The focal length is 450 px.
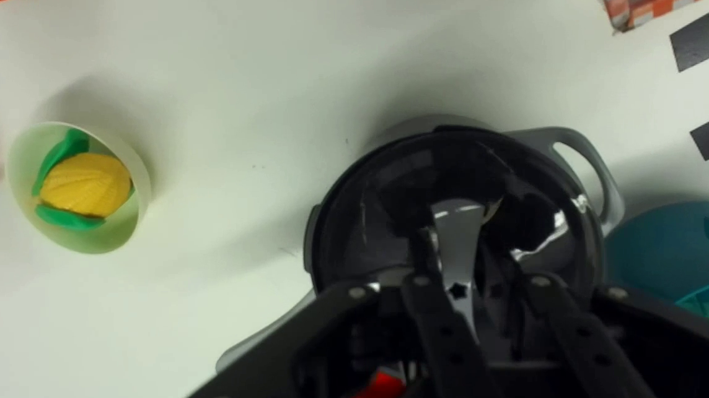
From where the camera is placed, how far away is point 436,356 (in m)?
0.09

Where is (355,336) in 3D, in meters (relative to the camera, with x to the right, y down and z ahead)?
(0.000, 0.035, 0.114)

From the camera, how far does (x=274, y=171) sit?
10.78 inches

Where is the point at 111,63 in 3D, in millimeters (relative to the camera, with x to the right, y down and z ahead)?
(-138, -77, 264)

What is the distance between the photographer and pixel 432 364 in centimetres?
8.7

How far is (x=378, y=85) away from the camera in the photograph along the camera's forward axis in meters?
0.24

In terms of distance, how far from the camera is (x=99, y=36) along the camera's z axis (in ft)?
0.85

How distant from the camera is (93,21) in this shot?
10.07 inches

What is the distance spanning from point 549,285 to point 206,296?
0.26 m

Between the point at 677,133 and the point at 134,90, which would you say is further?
the point at 134,90

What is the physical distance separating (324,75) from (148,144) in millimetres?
120

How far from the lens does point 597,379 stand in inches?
3.18

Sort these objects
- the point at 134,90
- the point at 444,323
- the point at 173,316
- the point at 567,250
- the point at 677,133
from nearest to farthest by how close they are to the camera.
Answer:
the point at 444,323 → the point at 567,250 → the point at 677,133 → the point at 134,90 → the point at 173,316

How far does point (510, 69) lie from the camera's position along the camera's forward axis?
22.7cm

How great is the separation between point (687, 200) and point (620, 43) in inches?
3.66

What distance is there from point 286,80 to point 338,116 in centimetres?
3.4

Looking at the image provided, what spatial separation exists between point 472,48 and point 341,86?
0.07 meters

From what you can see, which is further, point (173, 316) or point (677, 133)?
point (173, 316)

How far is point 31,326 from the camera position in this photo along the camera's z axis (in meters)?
0.37

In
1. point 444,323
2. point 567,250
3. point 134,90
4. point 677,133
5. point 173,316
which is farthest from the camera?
point 173,316

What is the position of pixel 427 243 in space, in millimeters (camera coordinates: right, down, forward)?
(25, 15, 153)

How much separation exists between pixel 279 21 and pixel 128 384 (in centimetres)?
31.5
